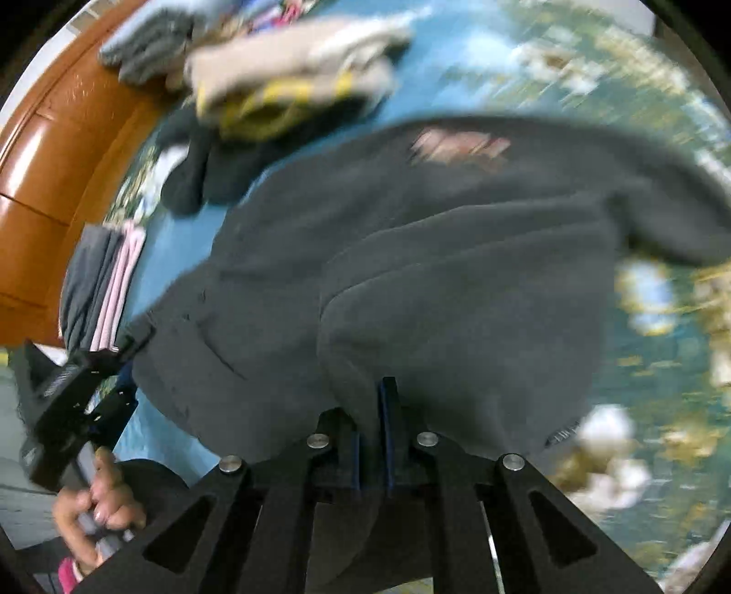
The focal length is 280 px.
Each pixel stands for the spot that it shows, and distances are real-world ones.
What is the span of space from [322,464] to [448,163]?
21.9 centimetres

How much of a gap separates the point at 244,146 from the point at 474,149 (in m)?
0.292

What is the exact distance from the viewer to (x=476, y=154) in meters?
0.192

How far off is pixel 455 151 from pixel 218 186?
12.17 inches

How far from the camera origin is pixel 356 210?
0.197 m

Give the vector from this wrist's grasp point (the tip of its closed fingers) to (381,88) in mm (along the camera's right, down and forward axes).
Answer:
(19, -307, 129)

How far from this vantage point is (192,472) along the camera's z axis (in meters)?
0.270

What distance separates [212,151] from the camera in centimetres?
31.2

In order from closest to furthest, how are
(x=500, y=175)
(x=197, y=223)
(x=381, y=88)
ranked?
(x=500, y=175), (x=381, y=88), (x=197, y=223)

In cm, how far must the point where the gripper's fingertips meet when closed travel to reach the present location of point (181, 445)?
32.0

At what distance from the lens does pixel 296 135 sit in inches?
11.86

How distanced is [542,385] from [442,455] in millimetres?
92

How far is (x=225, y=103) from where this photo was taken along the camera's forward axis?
229 mm

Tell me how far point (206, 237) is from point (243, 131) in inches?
6.16

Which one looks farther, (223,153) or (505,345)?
(223,153)

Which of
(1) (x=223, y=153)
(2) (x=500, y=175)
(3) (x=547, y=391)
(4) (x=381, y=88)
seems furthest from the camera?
(1) (x=223, y=153)

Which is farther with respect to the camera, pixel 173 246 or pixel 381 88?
pixel 173 246

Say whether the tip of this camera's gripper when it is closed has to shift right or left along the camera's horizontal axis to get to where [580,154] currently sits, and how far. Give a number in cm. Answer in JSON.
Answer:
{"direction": "right", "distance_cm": 19.8}

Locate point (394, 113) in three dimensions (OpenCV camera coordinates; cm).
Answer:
(3.7, -25.1, 28.6)

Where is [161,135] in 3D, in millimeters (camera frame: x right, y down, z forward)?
(-356, -310, 317)

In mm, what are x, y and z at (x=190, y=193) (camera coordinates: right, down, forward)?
(-263, -180, 335)

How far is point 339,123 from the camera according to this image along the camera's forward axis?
0.307 metres

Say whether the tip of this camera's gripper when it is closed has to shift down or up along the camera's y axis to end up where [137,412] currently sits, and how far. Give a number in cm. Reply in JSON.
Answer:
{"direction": "down", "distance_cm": 12.7}

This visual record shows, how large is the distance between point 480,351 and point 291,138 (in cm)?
33.7

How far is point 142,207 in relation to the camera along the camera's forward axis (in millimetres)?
467

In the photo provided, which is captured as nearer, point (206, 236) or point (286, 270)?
point (286, 270)

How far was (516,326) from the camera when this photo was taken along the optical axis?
0.129 m
